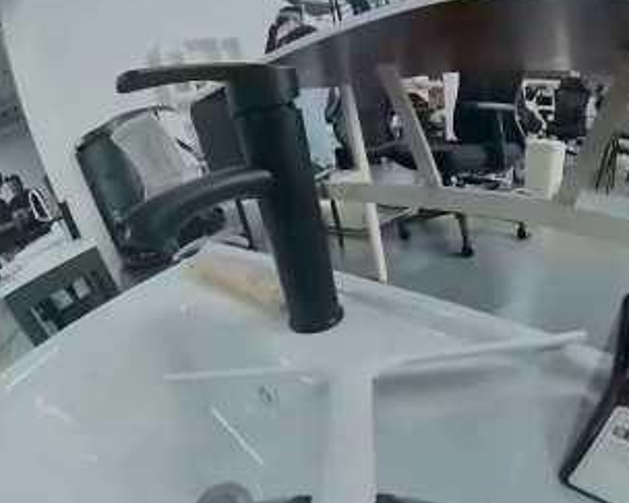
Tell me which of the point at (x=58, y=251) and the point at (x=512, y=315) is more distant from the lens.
The point at (x=58, y=251)

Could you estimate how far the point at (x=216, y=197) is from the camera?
6.9 in

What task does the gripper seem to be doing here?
It seems to be working at a sink, perhaps cleaning it with a white T-shaped tool.

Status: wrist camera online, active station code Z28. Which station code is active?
The active station code is Z28.

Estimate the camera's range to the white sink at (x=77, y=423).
8.0 in

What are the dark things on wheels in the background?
They are office chairs.

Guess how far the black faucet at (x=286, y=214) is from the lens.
7.8 in

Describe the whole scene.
A glossy white sink with a black faucet fills the front of the view, and a white T-shaped object reaches over the basin. Behind it is an office-like room with dark wheeled chairs, a table with pale legs and a grey floor. More desks and some people can be seen in the background.

